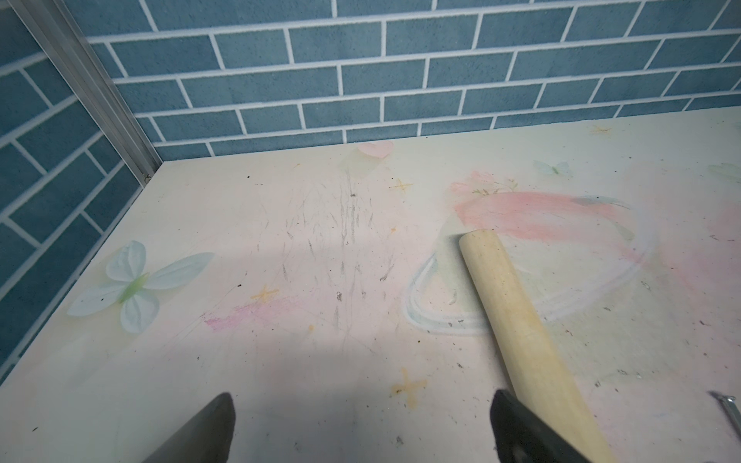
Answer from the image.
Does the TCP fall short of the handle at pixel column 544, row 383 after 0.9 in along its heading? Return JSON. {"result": true}
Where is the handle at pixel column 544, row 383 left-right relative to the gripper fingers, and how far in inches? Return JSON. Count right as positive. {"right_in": 4.2}
